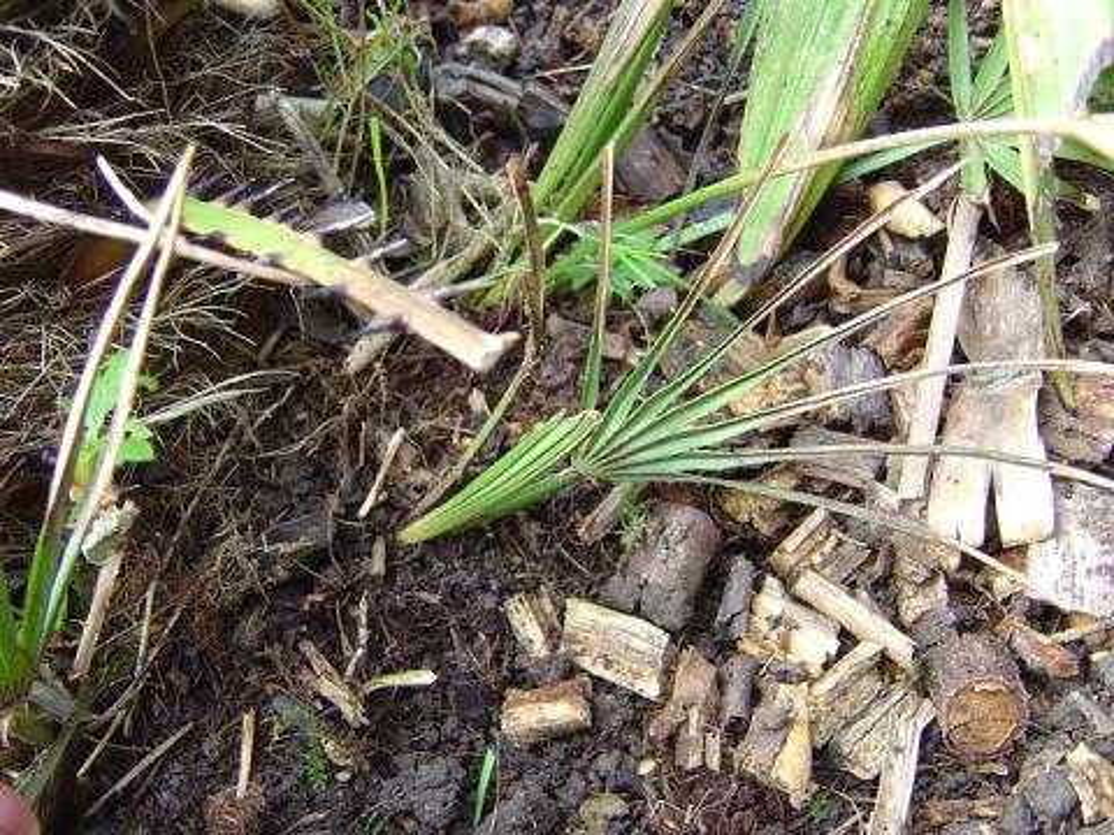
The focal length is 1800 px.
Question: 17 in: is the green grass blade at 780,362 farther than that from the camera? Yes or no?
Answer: Yes.

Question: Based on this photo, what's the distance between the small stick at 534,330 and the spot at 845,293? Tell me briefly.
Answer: roughly 5.9 in

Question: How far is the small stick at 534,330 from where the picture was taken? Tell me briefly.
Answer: Close to 26.6 in.

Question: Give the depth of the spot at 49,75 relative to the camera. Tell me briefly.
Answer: Its depth is about 27.1 in.

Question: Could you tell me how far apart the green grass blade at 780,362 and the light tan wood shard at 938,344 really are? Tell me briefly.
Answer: Looks like 3.6 in.

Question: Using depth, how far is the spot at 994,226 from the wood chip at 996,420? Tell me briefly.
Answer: About 3.4 in.

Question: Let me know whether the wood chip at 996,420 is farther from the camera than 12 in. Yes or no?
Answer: Yes.

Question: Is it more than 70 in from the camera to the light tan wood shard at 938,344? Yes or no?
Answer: No.

